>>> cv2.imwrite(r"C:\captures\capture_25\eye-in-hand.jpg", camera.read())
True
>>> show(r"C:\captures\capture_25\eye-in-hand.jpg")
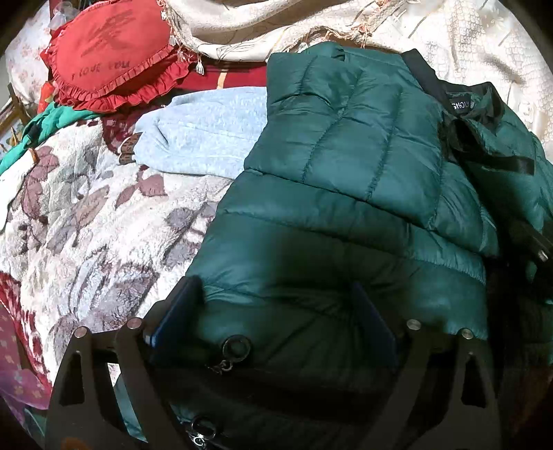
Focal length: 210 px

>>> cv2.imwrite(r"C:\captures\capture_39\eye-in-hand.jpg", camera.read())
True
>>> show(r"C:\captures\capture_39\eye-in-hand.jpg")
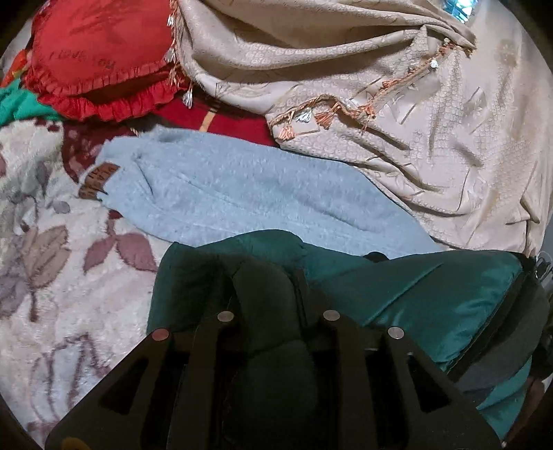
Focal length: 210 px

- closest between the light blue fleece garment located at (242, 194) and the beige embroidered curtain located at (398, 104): The light blue fleece garment
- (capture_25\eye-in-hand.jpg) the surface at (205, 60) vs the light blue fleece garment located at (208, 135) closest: The light blue fleece garment located at (208, 135)
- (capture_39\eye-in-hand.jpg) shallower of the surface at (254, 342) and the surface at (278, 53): The surface at (254, 342)
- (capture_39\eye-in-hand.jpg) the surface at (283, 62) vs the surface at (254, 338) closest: The surface at (254, 338)
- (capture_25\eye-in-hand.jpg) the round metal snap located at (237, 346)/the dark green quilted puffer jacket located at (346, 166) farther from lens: The dark green quilted puffer jacket
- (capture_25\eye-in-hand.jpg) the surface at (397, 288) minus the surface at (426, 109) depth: -1.7 in
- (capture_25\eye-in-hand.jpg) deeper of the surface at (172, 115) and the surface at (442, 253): The surface at (172, 115)
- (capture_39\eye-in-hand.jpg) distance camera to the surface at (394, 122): 10.7 in
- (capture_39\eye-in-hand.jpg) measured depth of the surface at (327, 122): 10.7 in
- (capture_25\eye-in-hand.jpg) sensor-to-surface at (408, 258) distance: 4.2 in
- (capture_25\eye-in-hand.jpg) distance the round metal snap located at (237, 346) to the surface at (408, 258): 4.1 in
